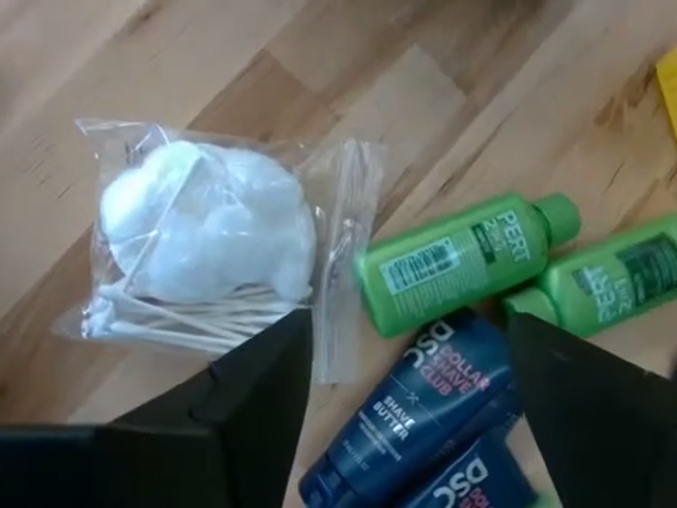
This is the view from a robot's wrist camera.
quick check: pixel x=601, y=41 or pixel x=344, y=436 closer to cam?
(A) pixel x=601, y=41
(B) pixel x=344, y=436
B

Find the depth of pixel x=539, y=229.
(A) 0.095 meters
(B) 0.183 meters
B

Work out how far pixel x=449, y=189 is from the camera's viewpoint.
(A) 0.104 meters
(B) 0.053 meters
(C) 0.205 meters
C

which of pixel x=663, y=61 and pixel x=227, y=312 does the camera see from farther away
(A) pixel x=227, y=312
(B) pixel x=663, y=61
B

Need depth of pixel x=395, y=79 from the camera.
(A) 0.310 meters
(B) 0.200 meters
B

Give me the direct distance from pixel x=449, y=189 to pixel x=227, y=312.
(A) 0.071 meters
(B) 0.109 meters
B

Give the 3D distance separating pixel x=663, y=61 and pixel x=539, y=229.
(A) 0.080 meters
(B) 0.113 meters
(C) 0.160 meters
B

